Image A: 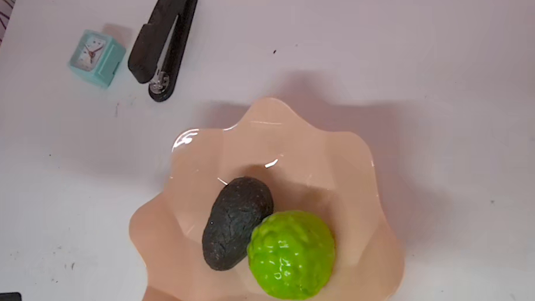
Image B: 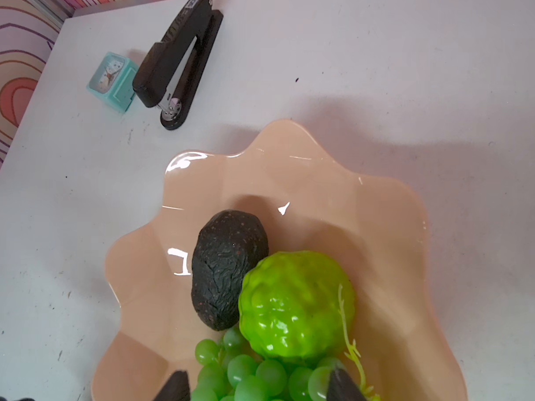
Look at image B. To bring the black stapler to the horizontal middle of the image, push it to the right.
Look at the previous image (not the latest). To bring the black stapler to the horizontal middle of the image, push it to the right.
